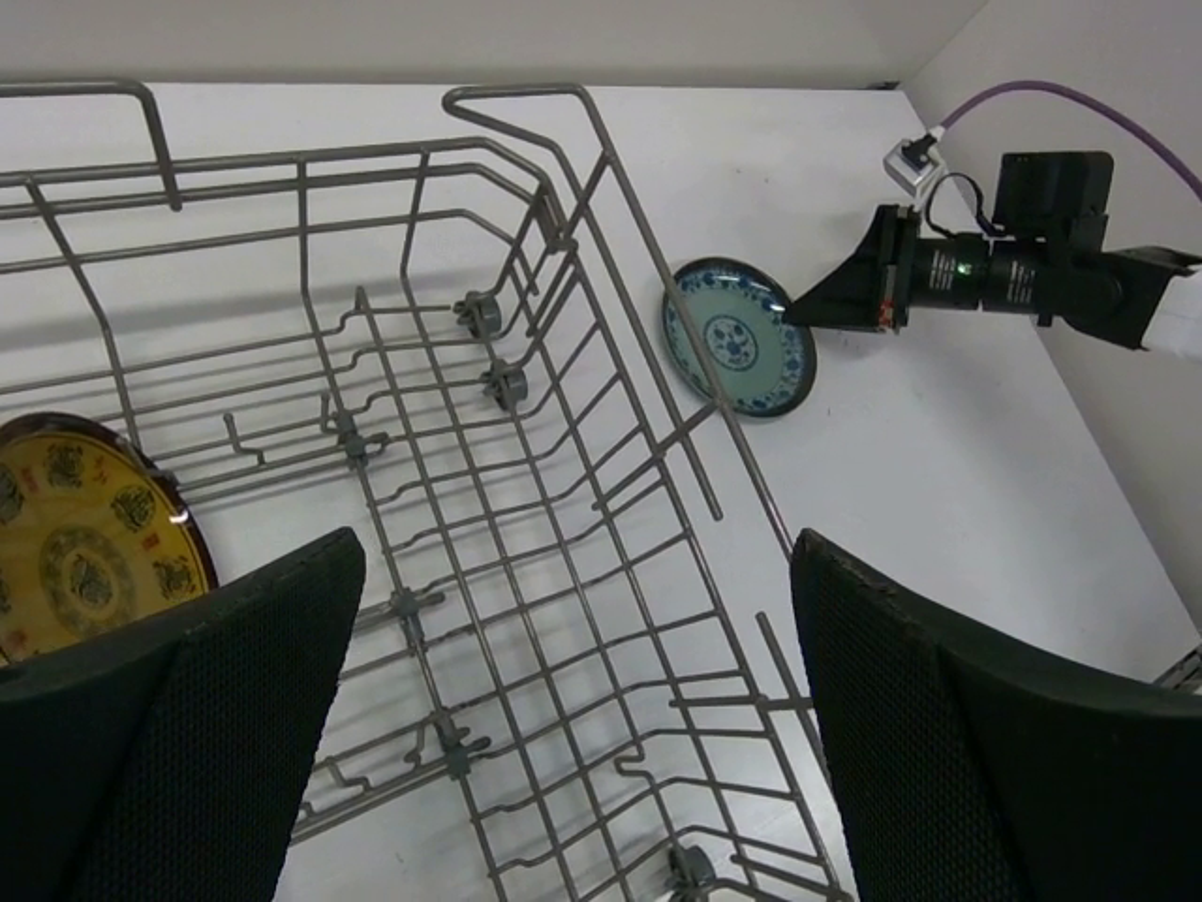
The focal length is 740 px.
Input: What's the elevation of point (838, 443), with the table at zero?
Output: 0 millimeters.
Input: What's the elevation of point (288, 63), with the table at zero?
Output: 15 millimeters.
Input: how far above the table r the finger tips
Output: 324 millimeters.
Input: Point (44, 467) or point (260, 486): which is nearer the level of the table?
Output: Point (260, 486).
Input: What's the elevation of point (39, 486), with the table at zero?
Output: 97 millimeters.
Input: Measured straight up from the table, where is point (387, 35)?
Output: 43 millimeters.
